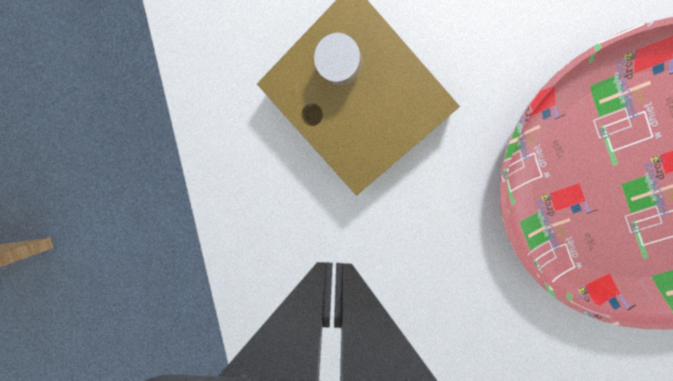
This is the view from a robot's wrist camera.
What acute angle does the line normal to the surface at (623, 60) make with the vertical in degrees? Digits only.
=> 28
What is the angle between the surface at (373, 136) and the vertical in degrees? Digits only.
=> 90
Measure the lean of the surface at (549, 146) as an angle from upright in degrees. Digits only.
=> 90
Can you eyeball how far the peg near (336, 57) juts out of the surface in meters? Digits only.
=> 0.028
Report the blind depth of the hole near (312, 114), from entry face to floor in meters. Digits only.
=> 0.020
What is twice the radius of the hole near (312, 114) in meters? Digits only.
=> 0.019
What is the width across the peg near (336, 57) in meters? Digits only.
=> 0.034
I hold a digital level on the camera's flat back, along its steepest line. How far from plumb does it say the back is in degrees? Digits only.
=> 76
